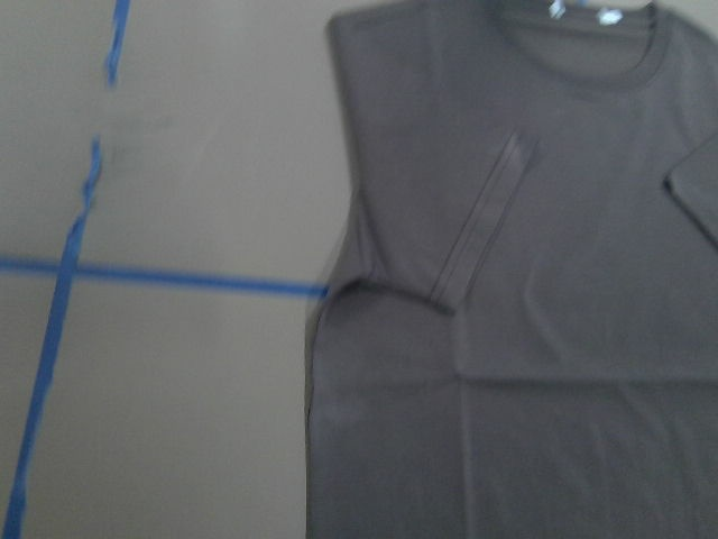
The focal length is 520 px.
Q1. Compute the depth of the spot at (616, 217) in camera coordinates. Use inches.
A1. 17 in

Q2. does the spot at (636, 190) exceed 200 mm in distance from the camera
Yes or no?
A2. Yes

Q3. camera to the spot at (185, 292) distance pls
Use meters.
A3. 0.35 m

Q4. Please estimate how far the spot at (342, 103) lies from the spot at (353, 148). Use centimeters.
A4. 4 cm

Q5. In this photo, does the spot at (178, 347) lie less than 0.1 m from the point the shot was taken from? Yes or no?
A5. No

